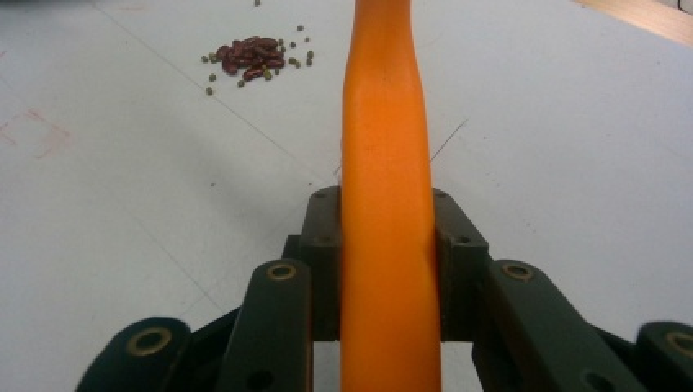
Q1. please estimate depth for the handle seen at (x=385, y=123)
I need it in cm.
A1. 9.5 centimeters

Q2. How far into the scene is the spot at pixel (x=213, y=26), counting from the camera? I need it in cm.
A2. 29.2 centimeters

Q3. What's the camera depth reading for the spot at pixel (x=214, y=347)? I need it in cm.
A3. 6.5 centimeters

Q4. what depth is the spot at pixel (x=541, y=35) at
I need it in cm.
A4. 29.9 centimeters

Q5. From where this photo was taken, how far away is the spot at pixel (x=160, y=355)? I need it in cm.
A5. 5.4 centimeters

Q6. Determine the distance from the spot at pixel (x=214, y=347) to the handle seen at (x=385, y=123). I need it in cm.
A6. 6.6 centimeters

